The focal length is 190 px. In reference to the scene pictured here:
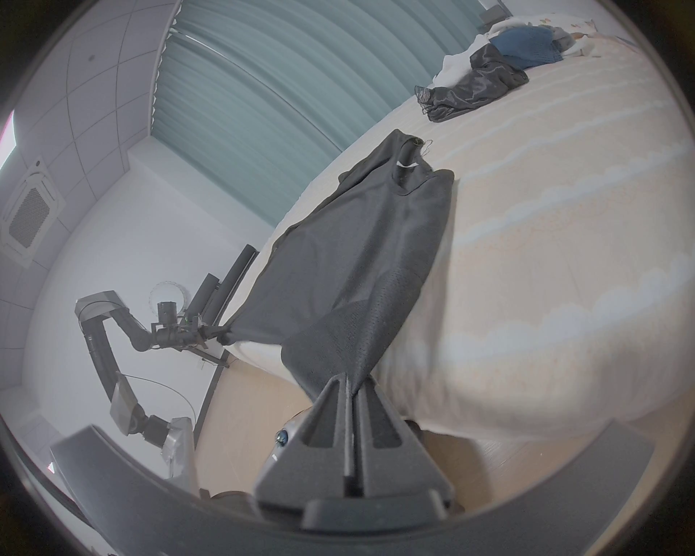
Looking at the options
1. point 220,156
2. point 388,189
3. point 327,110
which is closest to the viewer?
point 388,189

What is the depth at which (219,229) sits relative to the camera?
217.0 centimetres

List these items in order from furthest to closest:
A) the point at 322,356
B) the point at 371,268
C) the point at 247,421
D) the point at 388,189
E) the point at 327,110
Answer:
the point at 327,110
the point at 247,421
the point at 388,189
the point at 371,268
the point at 322,356

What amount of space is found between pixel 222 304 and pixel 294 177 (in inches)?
67.69

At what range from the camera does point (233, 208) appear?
2.27 metres

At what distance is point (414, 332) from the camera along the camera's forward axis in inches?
4.43

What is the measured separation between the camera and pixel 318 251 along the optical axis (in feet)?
1.00

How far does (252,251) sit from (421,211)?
2650 millimetres

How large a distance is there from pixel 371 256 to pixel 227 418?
6.675 ft

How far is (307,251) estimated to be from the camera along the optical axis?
0.34 m

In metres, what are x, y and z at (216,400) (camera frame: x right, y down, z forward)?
(-1.545, 1.445, 1.687)

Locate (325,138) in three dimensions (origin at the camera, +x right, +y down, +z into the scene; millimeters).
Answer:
(-195, -1269, 1474)

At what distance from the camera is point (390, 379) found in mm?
111

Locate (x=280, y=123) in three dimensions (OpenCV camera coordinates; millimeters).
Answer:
(-629, -1449, 1412)

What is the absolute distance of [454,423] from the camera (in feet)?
0.26

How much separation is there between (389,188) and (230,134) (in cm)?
233.9

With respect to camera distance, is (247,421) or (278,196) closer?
(247,421)

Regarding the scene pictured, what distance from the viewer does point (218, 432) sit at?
1.23 meters

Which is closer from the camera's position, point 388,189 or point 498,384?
point 498,384

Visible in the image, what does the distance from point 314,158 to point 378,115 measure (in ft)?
2.47

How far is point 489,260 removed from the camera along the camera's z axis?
9.8cm

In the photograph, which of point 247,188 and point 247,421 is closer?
point 247,421

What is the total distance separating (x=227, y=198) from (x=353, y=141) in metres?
1.89
